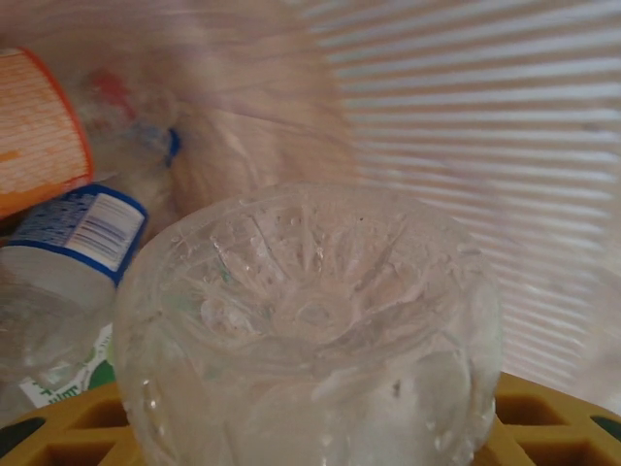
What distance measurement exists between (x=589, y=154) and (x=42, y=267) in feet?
0.69

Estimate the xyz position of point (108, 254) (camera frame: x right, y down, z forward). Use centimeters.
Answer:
(-9.6, 1.1, 18.4)

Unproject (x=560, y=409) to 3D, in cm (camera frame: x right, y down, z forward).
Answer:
(4.3, 2.9, 6.3)

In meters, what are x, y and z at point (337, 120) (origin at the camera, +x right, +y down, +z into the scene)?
(0.013, -0.047, 0.161)

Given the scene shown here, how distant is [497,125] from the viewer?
0.12m

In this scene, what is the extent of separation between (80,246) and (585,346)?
8.32 inches

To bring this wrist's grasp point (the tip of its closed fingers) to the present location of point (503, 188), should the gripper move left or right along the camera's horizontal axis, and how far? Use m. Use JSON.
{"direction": "right", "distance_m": 0.064}

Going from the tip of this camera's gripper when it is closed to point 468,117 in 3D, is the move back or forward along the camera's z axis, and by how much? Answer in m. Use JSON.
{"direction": "forward", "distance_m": 0.029}

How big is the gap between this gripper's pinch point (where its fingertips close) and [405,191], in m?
0.09

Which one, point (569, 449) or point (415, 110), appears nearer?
point (569, 449)

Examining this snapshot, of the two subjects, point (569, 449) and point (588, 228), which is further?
point (588, 228)

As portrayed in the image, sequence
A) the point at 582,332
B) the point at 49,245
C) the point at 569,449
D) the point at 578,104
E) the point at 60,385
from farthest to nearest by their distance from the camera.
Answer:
the point at 60,385, the point at 49,245, the point at 582,332, the point at 578,104, the point at 569,449

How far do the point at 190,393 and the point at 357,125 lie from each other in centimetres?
12.7

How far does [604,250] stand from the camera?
4.60 inches

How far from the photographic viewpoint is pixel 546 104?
0.347 feet

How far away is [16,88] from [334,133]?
0.405 feet

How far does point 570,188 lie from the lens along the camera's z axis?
114 millimetres

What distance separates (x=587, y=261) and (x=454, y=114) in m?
0.06

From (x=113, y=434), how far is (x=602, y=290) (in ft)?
0.47

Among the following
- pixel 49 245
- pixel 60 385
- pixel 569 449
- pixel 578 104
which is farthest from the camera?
pixel 60 385

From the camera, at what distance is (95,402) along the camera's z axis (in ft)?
0.22

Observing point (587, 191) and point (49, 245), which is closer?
point (587, 191)

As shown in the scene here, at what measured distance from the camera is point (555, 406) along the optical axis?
6.4 cm

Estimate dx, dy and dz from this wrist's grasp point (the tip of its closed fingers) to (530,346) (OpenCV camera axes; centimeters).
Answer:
(8.5, 0.9, 5.4)

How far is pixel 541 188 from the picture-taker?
0.392 ft

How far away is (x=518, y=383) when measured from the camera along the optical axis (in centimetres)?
6.9

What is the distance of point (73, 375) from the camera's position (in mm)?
198
